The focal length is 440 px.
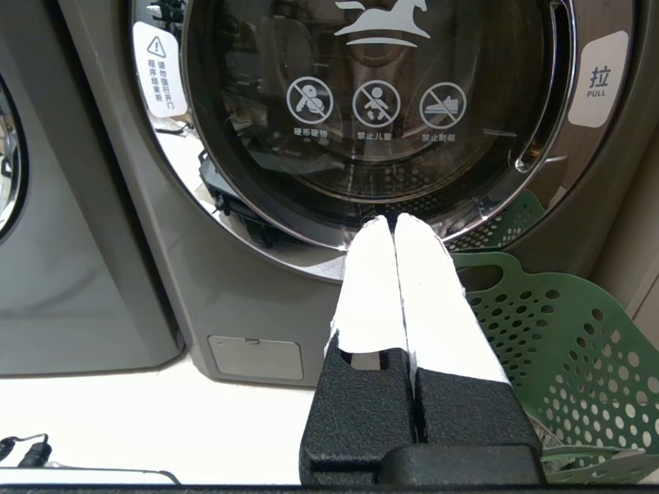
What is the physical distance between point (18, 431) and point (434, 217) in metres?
0.813

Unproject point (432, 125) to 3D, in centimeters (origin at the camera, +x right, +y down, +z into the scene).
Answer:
(11.7, -14.0, 50.9)

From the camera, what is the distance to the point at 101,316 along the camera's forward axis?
78.6cm

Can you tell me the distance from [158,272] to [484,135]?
22.62 inches

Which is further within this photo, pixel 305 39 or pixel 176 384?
pixel 176 384

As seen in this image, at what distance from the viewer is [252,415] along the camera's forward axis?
814 millimetres

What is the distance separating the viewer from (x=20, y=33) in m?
0.513

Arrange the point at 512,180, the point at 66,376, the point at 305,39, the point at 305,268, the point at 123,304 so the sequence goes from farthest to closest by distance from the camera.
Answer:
the point at 66,376 → the point at 123,304 → the point at 305,268 → the point at 512,180 → the point at 305,39

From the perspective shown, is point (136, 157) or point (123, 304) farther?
point (123, 304)

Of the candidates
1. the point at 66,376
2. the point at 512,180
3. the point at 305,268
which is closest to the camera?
the point at 512,180

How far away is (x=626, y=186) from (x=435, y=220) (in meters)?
0.258

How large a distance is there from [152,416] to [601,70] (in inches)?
34.03

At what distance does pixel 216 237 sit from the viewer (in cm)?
63.0

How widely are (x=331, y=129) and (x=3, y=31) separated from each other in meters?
0.372

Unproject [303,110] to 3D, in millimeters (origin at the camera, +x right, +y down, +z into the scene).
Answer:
(-30, -156, 510)

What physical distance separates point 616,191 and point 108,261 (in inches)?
29.12

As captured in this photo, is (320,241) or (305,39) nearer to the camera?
(305,39)

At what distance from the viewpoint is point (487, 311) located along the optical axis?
26.01 inches

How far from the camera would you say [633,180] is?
59.5 centimetres

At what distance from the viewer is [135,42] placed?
0.476 m

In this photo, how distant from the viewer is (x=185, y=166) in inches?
22.02

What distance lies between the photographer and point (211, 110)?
514mm

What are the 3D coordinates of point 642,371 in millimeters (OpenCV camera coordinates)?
(396, 158, 541)
